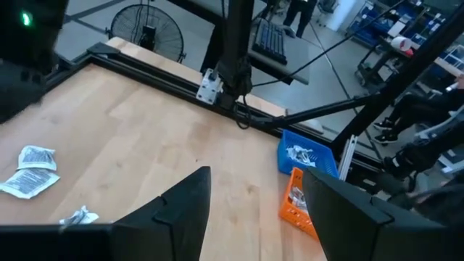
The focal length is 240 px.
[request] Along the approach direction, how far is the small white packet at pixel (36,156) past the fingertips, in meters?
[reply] about 0.231m
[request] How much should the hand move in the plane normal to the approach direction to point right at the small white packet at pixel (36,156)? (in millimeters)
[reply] left by 319mm / down by 103mm
